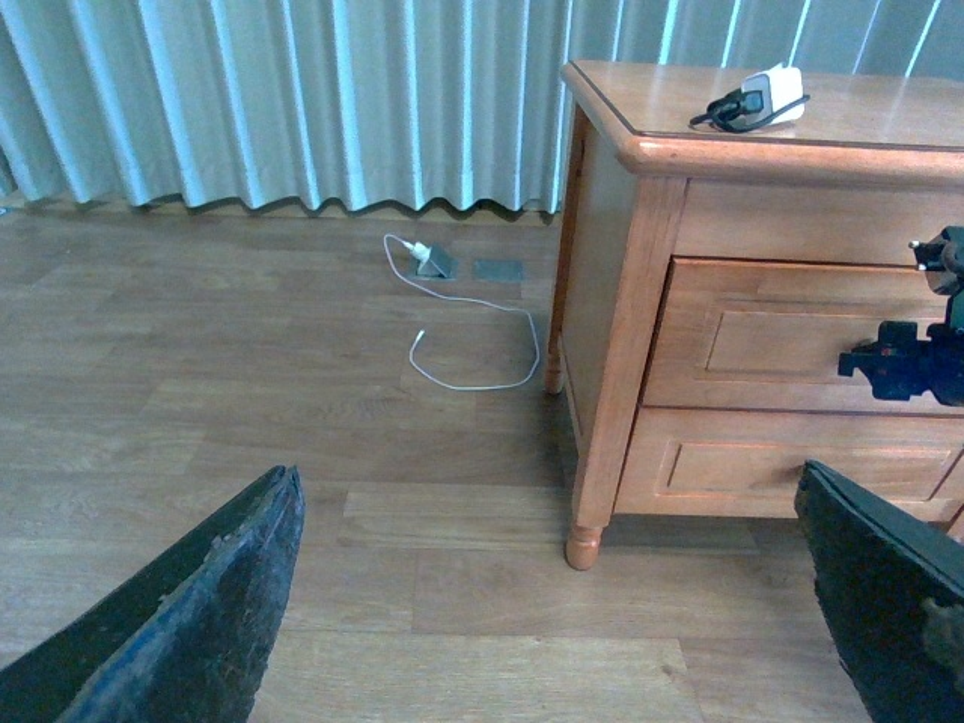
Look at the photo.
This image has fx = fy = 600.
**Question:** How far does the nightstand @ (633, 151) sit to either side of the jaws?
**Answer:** 9.8 centimeters right, approximately.

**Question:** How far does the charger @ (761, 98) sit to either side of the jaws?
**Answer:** 19.2 centimeters right, approximately.

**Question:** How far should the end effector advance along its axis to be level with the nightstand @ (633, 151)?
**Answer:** About 36.2 centimeters, forward only.

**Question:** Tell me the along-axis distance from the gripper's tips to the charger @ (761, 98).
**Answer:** Close to 38.8 centimeters.

